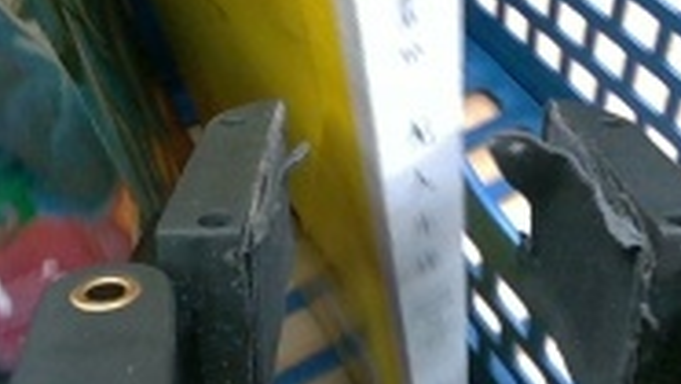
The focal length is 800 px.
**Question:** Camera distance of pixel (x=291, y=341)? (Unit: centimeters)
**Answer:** 24.4

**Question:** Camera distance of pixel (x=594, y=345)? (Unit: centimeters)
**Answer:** 9.3

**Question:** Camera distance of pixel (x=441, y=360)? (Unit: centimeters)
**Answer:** 16.8

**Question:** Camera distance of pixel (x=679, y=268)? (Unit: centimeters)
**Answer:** 7.8

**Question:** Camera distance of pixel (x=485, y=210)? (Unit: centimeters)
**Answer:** 16.1

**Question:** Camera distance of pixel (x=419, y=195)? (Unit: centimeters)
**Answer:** 12.4

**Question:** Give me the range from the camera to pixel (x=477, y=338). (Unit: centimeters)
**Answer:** 20.4

